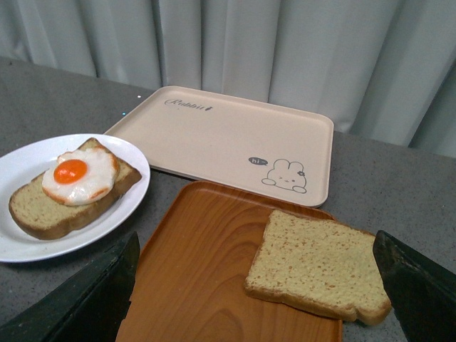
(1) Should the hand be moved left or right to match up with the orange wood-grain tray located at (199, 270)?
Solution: Left.
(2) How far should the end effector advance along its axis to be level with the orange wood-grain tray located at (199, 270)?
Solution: ~5.8 in.
